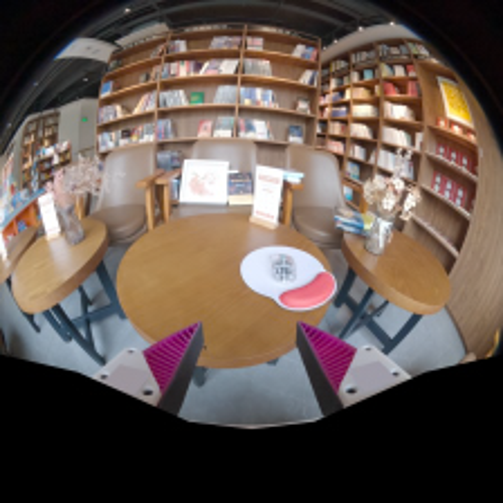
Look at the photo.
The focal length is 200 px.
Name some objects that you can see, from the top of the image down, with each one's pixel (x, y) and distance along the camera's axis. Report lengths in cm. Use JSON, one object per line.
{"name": "book", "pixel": [196, 97], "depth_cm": 164.0}
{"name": "book", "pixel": [225, 124], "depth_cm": 175.7}
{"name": "book", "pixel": [205, 126], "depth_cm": 191.1}
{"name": "book", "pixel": [295, 133], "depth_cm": 196.5}
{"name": "white framed picture", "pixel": [203, 180], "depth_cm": 115.7}
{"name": "white sign stand", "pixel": [268, 183], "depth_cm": 66.5}
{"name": "book", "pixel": [241, 191], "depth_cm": 118.2}
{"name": "brown leather chair", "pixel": [126, 198], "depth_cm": 112.9}
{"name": "brown leather chair", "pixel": [313, 207], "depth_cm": 130.8}
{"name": "glass vase", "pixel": [380, 232], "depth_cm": 59.3}
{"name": "round wooden side table", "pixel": [405, 272], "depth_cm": 55.3}
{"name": "round wooden side table", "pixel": [183, 272], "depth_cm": 47.5}

